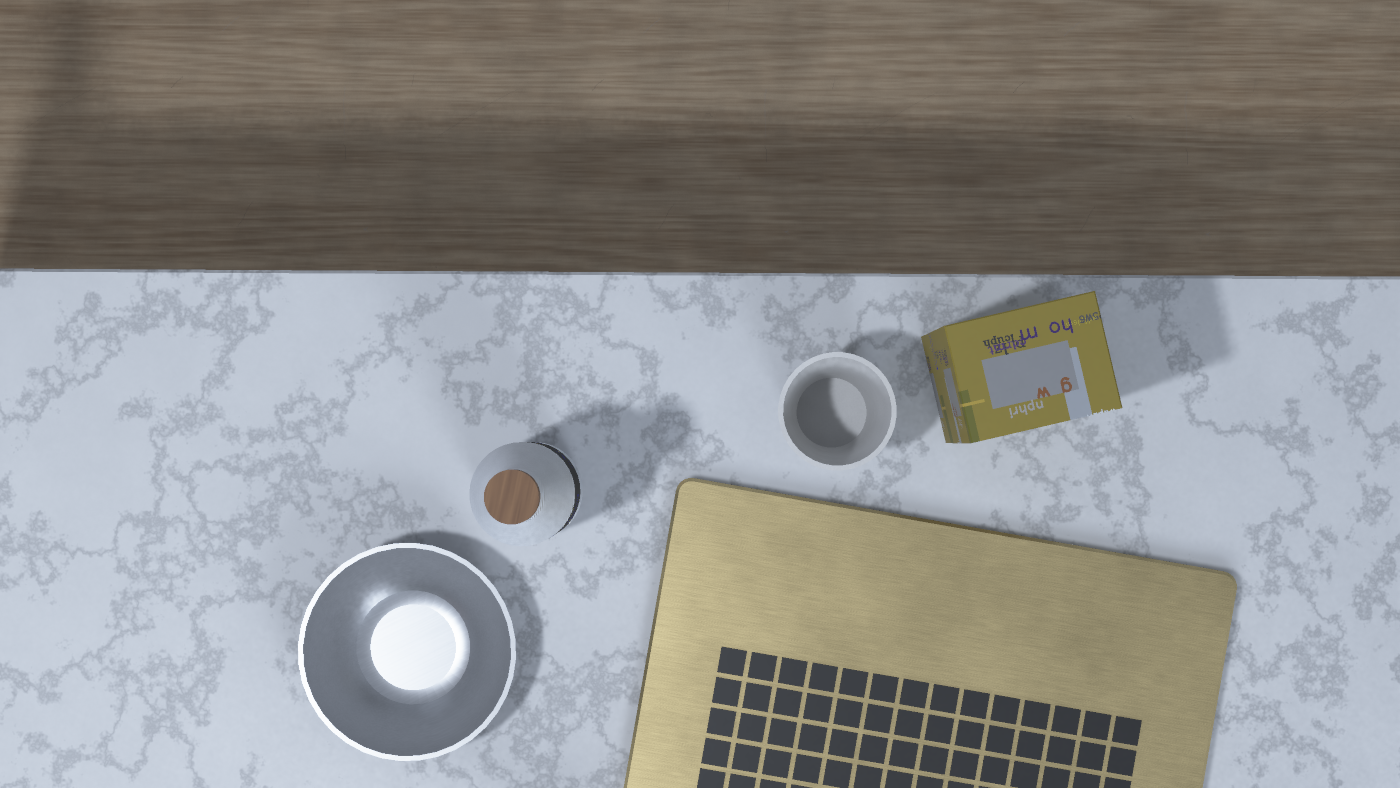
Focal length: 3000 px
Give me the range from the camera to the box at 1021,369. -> 1.69 meters
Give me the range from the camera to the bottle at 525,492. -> 1.63 meters
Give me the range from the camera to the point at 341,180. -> 2.70 meters
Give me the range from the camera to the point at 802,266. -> 2.70 meters
